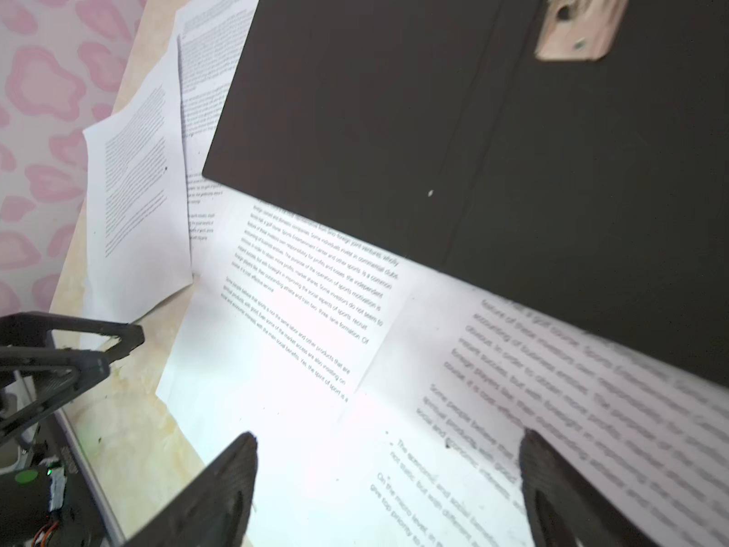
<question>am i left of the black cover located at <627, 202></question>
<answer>yes</answer>
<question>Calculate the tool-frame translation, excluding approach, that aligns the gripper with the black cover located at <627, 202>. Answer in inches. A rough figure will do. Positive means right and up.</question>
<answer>(4, 2)</answer>
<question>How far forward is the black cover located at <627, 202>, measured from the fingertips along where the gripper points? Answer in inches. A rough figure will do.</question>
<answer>2</answer>
